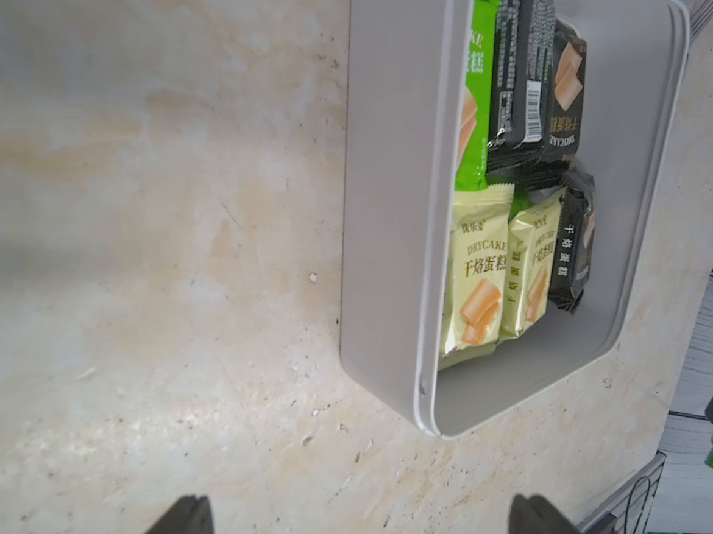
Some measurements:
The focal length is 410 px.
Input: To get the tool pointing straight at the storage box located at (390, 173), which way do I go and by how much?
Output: Right 0.017 m, then up 0.048 m.
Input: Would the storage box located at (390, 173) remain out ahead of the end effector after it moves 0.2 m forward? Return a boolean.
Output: False
